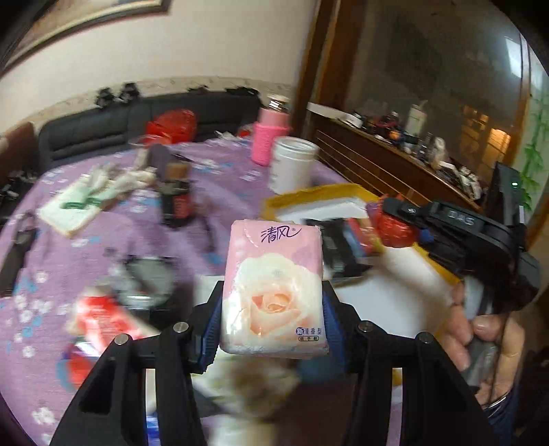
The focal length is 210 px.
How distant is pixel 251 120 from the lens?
4.591 ft

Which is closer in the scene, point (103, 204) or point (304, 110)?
point (103, 204)

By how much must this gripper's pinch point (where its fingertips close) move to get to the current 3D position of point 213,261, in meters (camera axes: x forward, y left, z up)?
(0.134, 0.077, -0.005)

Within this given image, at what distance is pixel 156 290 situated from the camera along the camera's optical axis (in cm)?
16.4

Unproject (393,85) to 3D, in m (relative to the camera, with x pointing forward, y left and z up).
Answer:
(0.872, -0.705, 0.853)

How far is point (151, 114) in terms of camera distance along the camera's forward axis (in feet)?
3.383

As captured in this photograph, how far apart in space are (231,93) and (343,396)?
5.609 feet

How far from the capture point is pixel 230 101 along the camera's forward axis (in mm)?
1288

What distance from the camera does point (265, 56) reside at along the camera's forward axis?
4.206ft

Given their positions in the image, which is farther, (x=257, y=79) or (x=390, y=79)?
(x=257, y=79)

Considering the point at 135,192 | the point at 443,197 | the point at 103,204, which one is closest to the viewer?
the point at 103,204

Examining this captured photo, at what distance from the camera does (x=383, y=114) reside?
3.277ft

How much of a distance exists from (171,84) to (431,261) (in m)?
1.738

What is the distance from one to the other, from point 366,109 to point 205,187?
124.4 centimetres

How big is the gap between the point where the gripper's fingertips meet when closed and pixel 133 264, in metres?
0.145

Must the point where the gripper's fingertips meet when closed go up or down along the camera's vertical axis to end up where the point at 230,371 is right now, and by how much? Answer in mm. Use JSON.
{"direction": "down", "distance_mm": 68}

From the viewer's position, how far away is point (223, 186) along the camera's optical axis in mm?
414

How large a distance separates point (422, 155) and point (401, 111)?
12.46 inches

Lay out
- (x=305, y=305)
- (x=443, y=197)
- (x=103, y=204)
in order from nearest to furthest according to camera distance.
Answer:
(x=305, y=305)
(x=103, y=204)
(x=443, y=197)

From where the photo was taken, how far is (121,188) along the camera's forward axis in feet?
1.052

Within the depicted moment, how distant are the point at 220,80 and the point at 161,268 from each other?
1650 mm

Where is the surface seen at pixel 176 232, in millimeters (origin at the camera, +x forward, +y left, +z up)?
(287, 143, -3)

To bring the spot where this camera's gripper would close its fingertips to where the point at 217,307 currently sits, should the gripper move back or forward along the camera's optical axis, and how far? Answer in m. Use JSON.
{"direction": "back", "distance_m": 0.033}

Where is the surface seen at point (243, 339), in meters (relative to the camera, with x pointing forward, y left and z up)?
(0.091, 0.014, -0.052)

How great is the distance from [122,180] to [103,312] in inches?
12.04

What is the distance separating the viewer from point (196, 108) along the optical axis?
1188 mm

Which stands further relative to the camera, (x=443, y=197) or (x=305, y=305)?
(x=443, y=197)
